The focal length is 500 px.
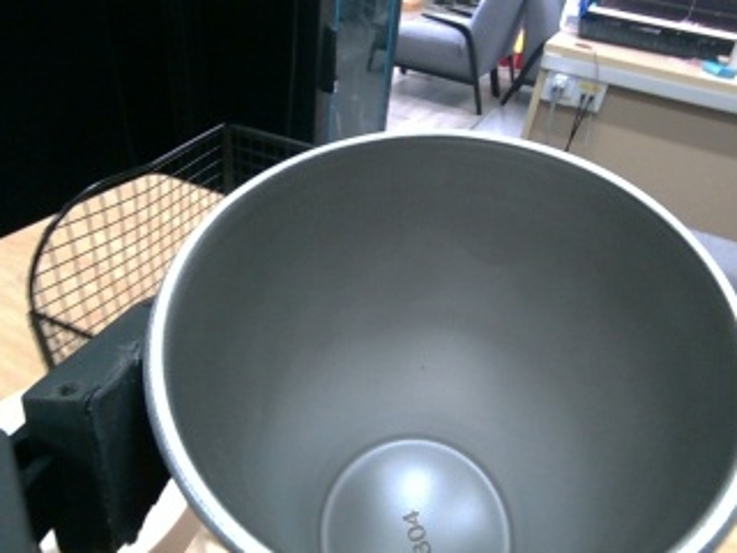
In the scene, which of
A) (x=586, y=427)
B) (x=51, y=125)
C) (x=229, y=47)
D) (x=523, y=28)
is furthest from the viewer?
(x=523, y=28)

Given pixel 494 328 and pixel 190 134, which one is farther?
pixel 190 134

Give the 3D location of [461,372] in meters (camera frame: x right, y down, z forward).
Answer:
(0.024, 0.025, 0.130)

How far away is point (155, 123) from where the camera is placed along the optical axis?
1.502 metres

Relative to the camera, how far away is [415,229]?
105 millimetres

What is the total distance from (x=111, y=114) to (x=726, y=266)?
2.290m

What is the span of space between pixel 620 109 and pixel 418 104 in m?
2.001

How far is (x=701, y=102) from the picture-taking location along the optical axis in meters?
1.298

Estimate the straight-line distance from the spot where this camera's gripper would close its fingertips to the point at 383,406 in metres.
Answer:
0.037

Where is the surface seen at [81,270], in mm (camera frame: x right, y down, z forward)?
(-290, -6, 517)

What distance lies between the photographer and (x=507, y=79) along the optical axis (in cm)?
371.3

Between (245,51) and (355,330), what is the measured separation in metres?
1.501

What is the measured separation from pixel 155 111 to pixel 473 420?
62.62 inches

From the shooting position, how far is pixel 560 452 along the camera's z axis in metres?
0.106

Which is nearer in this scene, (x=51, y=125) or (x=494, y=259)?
(x=494, y=259)

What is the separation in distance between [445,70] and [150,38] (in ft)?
7.191

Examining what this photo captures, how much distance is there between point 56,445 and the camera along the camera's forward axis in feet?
0.210

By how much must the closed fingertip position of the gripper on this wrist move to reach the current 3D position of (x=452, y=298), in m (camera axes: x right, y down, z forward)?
(0.007, -0.001, 0.008)

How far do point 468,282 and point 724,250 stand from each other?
8.205ft

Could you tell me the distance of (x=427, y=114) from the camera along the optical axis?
10.258 feet

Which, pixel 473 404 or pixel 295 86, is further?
pixel 295 86

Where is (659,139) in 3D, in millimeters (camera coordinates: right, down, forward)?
(836, -393, 1395)

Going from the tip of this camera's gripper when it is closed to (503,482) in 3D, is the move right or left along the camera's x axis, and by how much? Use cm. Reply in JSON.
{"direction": "right", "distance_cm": 2.1}

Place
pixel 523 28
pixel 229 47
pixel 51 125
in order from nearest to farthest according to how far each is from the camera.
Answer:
pixel 51 125
pixel 229 47
pixel 523 28

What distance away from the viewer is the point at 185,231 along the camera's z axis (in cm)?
60.1

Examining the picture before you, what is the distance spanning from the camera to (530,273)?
10.4 centimetres

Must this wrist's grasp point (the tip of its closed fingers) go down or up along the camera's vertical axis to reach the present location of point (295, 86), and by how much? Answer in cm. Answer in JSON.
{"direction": "up", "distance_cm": 55.5}
